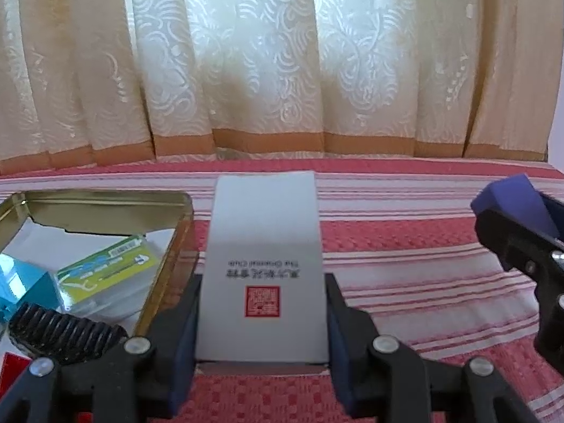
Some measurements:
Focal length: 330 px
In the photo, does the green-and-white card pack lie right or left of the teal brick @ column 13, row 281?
right
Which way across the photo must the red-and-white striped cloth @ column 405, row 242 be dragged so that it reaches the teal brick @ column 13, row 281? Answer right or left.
left
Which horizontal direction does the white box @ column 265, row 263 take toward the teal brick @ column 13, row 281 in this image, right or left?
left
